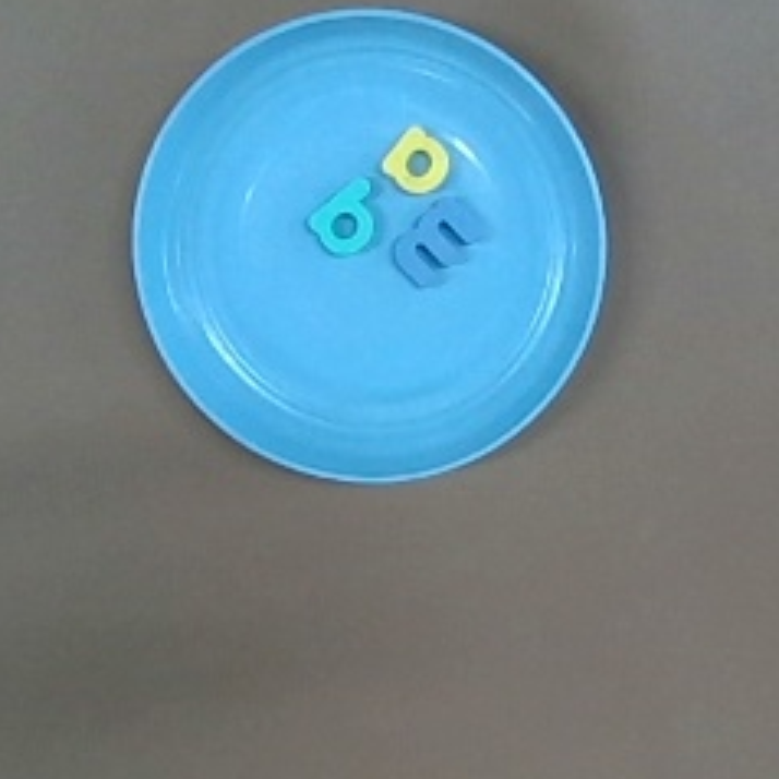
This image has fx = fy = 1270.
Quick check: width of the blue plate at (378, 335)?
196 mm.

